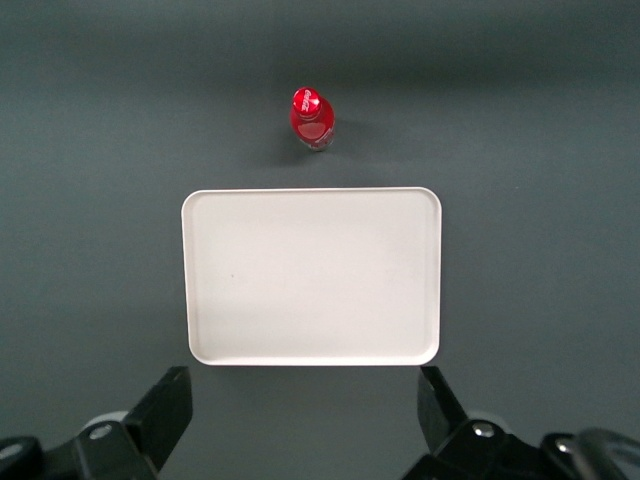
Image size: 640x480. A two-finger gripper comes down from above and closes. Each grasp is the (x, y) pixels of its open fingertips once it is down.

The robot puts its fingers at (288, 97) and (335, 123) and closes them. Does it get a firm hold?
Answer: Yes

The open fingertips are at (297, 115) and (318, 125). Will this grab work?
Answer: No

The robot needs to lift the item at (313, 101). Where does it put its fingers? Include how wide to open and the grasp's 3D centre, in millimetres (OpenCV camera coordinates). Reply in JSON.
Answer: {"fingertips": [[283, 125], [337, 111]], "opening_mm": 64, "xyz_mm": [-16, -139, 438]}

